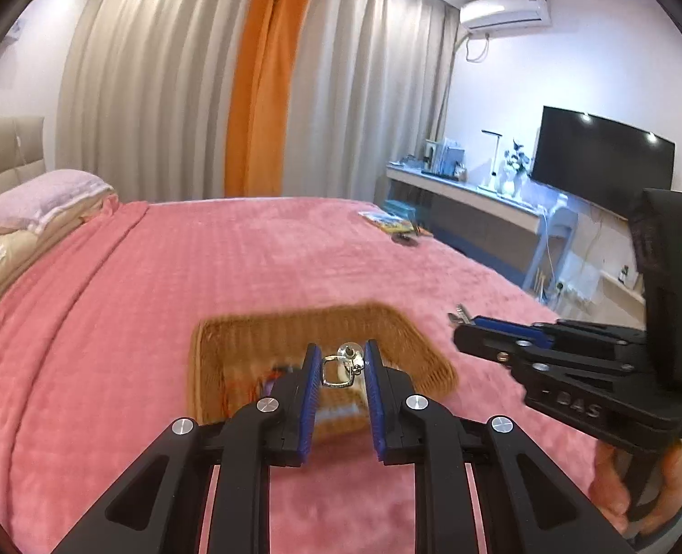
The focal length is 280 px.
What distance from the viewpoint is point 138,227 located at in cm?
79.5

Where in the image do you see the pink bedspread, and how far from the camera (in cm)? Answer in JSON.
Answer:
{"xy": [208, 271], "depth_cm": 57.1}

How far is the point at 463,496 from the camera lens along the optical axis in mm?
44

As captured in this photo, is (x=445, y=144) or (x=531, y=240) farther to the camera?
(x=445, y=144)

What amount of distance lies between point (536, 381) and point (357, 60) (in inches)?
92.72

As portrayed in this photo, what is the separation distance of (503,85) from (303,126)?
1.590 meters

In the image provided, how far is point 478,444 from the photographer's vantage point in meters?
0.062

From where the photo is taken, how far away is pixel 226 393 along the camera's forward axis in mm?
291

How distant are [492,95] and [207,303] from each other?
234.2cm

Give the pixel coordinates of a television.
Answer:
(602, 164)

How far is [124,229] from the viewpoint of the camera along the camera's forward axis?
73.4 centimetres

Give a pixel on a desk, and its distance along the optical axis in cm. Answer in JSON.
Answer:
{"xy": [480, 195], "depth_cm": 135.5}

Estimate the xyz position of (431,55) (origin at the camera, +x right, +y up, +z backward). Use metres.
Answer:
(0.805, 2.002, -1.822)

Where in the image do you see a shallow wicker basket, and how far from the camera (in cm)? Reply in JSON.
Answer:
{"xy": [429, 357], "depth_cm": 33.1}

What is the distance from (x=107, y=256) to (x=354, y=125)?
75.05 inches

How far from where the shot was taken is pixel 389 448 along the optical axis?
69 millimetres

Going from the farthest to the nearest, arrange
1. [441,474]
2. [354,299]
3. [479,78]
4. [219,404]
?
[479,78], [354,299], [219,404], [441,474]

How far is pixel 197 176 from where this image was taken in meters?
1.617

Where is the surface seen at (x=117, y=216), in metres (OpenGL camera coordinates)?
(-0.907, 0.252, -0.848)

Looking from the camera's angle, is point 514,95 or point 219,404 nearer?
point 219,404

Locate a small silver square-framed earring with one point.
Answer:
(339,367)

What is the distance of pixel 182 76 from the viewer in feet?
4.103
